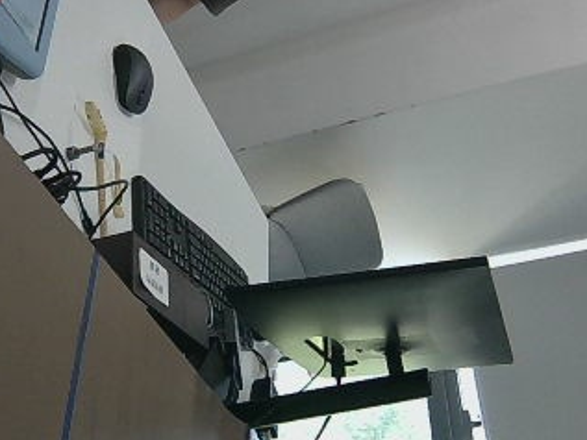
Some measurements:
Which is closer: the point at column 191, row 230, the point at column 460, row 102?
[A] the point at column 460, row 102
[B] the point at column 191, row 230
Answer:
[B] the point at column 191, row 230
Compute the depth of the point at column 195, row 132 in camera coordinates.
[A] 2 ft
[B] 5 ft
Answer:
[B] 5 ft
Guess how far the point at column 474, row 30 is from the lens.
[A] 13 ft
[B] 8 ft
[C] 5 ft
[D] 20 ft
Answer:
[B] 8 ft
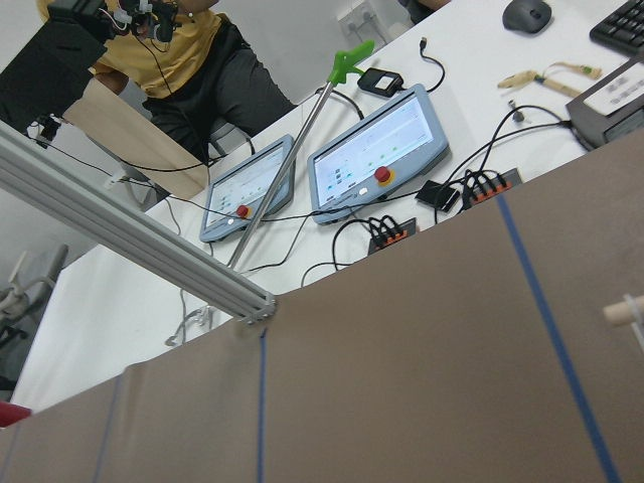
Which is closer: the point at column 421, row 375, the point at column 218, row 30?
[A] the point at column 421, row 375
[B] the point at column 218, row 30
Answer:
[A] the point at column 421, row 375
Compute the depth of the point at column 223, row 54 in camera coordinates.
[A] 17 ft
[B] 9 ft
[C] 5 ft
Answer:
[C] 5 ft
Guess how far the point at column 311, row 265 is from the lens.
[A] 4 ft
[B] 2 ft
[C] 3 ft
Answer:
[C] 3 ft
